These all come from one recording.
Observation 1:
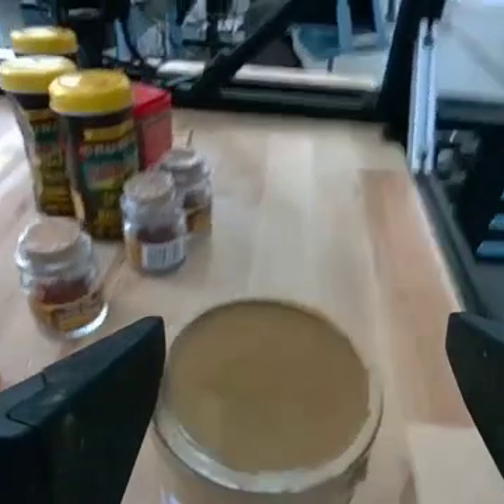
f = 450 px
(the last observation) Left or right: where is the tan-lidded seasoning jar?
Left.
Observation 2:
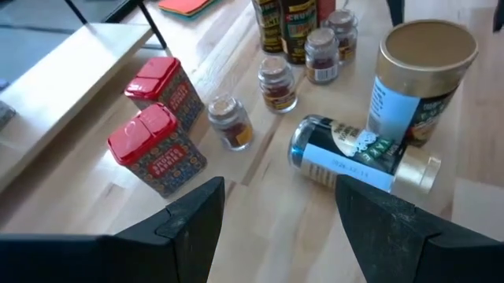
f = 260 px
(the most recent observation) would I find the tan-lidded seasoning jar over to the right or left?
Right.
